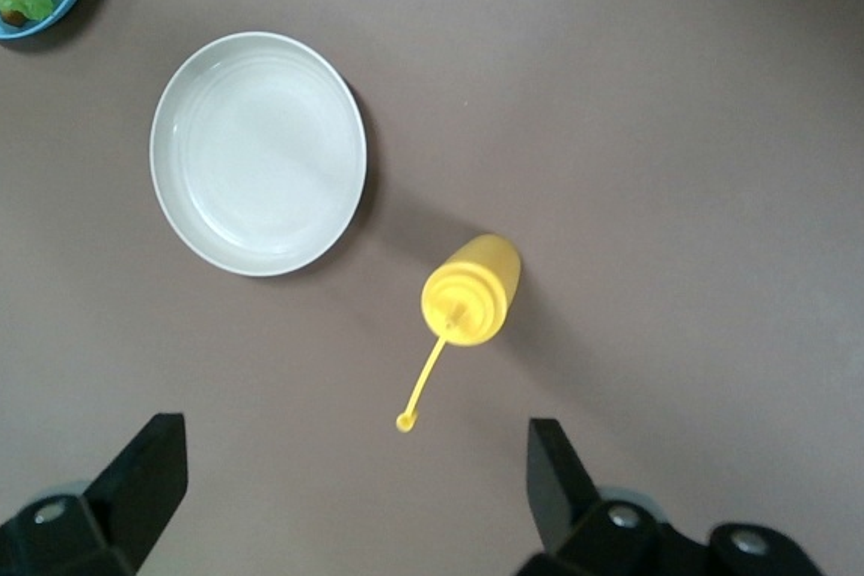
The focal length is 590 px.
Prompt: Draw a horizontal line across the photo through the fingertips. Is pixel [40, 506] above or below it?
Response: Below.

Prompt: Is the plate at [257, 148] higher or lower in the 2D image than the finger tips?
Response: Higher.

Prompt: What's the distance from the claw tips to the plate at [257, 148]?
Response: 37.0 cm.

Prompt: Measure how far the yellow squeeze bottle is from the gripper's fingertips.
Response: 15.5 cm.

